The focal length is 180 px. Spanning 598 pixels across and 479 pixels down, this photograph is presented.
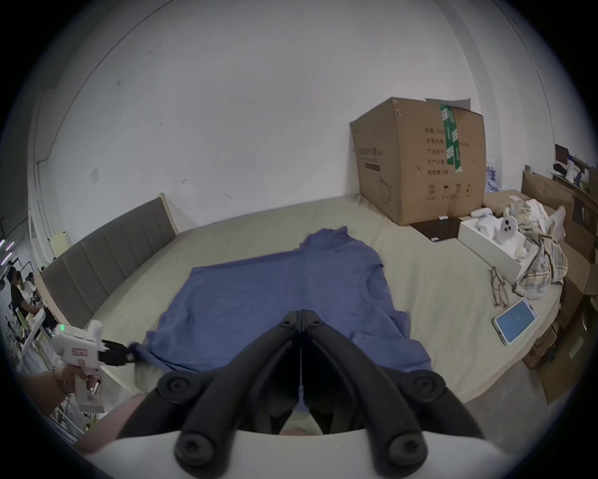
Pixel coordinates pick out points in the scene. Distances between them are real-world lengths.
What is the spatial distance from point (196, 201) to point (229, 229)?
0.480 meters

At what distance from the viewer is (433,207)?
23.03 inches

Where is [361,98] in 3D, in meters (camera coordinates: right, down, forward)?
(0.418, -0.937, 0.882)

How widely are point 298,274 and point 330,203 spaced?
680mm

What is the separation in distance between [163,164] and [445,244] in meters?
1.795

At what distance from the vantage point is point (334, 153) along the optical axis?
106.8 cm

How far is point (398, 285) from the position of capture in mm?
374

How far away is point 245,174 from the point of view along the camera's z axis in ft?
3.706

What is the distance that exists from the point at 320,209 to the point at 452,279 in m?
0.766

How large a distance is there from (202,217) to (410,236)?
4.517ft

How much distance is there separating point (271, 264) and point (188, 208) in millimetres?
1091

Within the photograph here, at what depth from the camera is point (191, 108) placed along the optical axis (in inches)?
35.00

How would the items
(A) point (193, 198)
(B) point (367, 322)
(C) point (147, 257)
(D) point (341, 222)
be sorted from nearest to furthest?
(B) point (367, 322), (D) point (341, 222), (C) point (147, 257), (A) point (193, 198)

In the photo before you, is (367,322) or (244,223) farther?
(244,223)

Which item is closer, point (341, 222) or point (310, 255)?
point (310, 255)

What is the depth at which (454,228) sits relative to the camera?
1.690 ft

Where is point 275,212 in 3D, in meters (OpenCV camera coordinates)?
(-0.152, -0.178, 1.126)

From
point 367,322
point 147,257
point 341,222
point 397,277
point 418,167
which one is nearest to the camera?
point 367,322

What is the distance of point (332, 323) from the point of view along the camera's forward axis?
0.325 metres

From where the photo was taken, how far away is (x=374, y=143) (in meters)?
0.703

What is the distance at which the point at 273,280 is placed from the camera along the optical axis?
488 millimetres

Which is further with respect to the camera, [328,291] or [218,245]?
[218,245]

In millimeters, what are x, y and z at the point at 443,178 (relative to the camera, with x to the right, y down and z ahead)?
(582, -244, 524)
